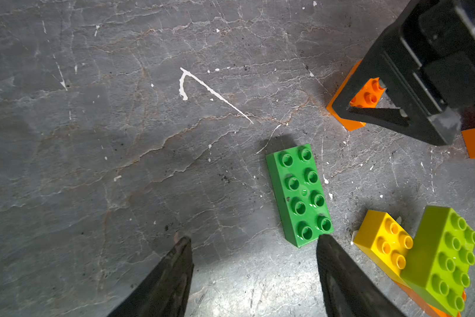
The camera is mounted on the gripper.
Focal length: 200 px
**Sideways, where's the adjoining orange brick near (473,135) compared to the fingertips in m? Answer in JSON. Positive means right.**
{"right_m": 0.25}

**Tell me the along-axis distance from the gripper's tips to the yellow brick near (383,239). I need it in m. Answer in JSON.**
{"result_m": 0.04}

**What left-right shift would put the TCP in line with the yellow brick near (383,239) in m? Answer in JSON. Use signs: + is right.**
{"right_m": 0.10}

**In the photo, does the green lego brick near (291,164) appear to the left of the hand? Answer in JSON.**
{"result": false}

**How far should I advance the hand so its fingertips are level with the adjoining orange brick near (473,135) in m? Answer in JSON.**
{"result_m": 0.14}

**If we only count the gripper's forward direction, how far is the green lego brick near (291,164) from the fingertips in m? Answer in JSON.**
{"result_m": 0.06}

